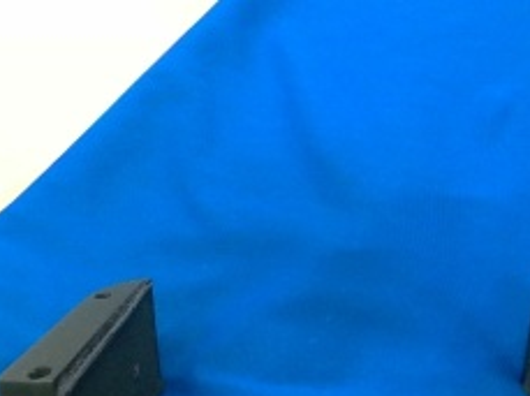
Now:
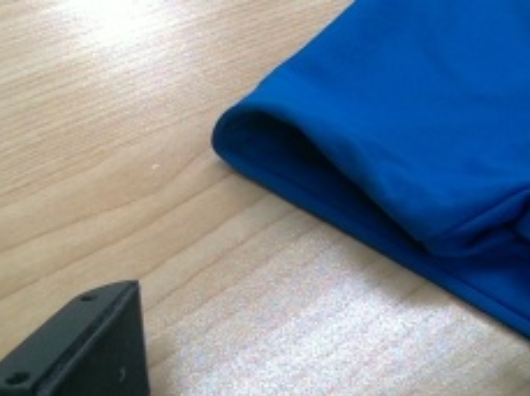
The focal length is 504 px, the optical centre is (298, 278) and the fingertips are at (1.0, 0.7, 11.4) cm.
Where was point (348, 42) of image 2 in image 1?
[72, 185]
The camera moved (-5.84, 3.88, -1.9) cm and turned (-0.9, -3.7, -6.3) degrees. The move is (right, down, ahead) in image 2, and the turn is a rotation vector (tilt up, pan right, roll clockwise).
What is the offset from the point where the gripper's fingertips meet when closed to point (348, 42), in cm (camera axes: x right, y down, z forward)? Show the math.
Same point in image 1: (72, 185)
Lens distortion: small
Without the rotation = (72, 185) rotated by (0.9, 3.7, 6.3) degrees = (121, 157)
Parallax in x = 121 - 348 = -227 px
Pixels from centre = 121 - 298 = -177 px
Depth = (focal length * move right - pixels from centre * move ahead) / parallax = (504 * (-5.84) - (-177) * (-1.9)) / (-227) = (-2943.36 - 336.3) / (-227) = -3279.66 / (-227) = 14.4 cm
Right of the camera = (x - centre x) * depth / focal length = (348 - 298) * 14.4 / 504 = 1.4 cm
Down from the camera = (y - centre y) * depth / focal length = (42 - 278) * 14.4 / 504 = -6.7 cm
From the fingertips = (right, down, depth) - fingertips = (1.4, -6.7, 14.4) - (1.0, 0.7, 11.4) = (0.4, -7.4, 3.0) cm
Is that point where the fingertips would close? no
